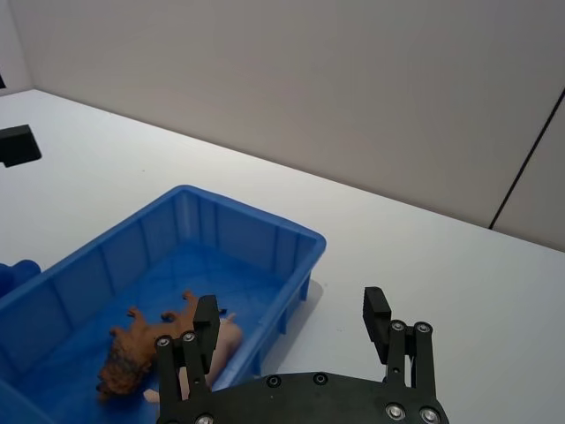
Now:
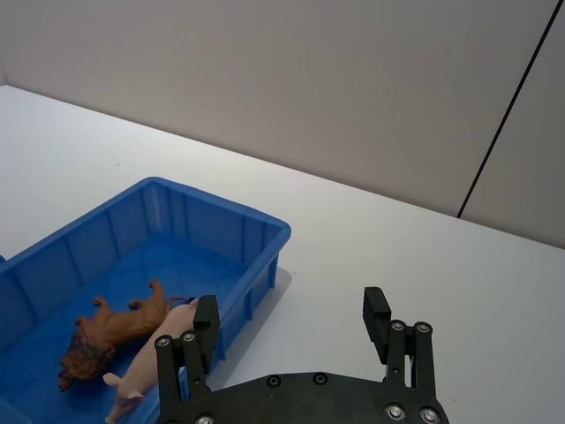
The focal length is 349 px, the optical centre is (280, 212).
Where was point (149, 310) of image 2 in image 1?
[184, 323]
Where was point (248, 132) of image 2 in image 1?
[274, 138]
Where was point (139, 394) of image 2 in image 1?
hidden
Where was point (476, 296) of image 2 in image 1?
[515, 313]
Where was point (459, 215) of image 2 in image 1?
[491, 227]
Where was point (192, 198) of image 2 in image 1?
[224, 207]
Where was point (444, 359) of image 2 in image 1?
[486, 380]
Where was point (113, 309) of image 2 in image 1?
[147, 321]
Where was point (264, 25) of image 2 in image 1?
[294, 31]
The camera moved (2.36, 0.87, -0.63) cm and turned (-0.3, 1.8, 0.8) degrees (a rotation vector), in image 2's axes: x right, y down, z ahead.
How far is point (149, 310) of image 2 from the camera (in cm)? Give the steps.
Same point in image 1: (184, 323)
Lens distortion: small
Corrected for the turn = (184, 323) rotated by (0.3, -1.8, -0.8) degrees = (174, 323)
Disparity in x = 174 - 149 = 25 px
Pixels from centre = 174 - 280 = -106 px
Depth = (focal length * move right - pixels from centre * move ahead) / disparity = (349 * 2.36 - (-106) * (-0.63)) / 25 = (823.64 - 66.78) / 25 = 756.86 / 25 = 30.3 cm
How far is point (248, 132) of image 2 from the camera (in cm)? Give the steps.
Same point in image 1: (274, 138)
Lens distortion: small
Corrected for the turn = (274, 138) rotated by (0.3, -1.8, -0.8) degrees = (262, 136)
Disparity in x = 262 - 248 = 14 px
Pixels from centre = 262 - 280 = -18 px
Depth = (focal length * move right - pixels from centre * move ahead) / disparity = (349 * 2.36 - (-18) * (-0.63)) / 14 = (823.64 - 11.34) / 14 = 812.3 / 14 = 58.0 cm
